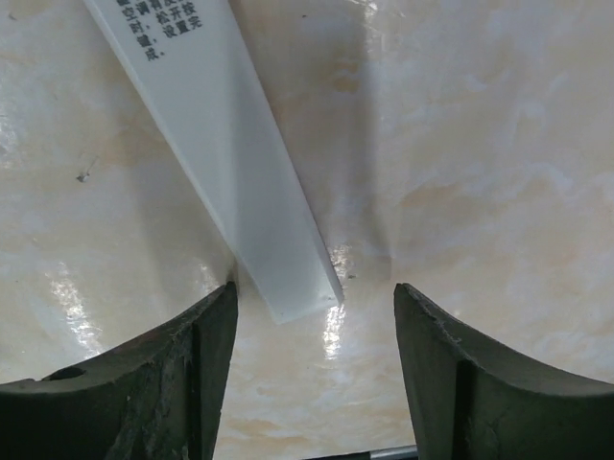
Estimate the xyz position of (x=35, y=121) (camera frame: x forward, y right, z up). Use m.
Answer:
(0.109, -0.069, 0.028)

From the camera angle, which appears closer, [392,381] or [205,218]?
[205,218]

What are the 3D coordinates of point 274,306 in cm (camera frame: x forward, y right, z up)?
(15.9, -1.2, -2.9)

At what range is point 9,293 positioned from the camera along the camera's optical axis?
0.14 metres

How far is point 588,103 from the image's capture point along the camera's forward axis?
124 millimetres

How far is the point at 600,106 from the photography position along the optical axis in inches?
4.93

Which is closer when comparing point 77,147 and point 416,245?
point 77,147

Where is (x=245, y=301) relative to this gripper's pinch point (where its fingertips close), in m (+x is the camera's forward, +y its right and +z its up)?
(0.007, -0.026, -0.005)

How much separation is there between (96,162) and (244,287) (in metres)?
0.06

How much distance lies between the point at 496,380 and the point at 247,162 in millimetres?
87

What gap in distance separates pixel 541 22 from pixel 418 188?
0.186ft

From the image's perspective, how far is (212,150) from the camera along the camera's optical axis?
0.391 ft

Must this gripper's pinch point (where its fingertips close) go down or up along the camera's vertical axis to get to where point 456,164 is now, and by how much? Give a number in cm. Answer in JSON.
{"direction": "up", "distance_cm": 4.3}

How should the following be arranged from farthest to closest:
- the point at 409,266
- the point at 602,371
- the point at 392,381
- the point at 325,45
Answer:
the point at 602,371 → the point at 392,381 → the point at 409,266 → the point at 325,45

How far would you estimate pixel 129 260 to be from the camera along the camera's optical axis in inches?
5.44

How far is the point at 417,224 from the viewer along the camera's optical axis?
0.473 feet

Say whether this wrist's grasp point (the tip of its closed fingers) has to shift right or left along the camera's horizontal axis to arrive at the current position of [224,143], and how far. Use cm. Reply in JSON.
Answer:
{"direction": "left", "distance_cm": 2.6}

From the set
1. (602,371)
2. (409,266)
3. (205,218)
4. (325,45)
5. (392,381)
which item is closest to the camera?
(325,45)

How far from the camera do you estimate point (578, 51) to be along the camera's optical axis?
4.49 inches

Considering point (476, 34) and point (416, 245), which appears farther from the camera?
point (416, 245)

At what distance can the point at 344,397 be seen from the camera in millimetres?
204

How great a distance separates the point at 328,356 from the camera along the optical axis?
0.597 feet

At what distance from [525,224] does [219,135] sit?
0.373 ft

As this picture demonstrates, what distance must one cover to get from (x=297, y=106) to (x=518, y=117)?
6.8cm

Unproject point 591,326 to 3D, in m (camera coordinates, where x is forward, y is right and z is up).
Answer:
(0.196, 0.141, -0.048)

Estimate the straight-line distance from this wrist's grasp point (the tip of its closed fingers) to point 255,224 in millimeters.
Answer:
33

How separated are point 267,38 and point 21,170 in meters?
0.08
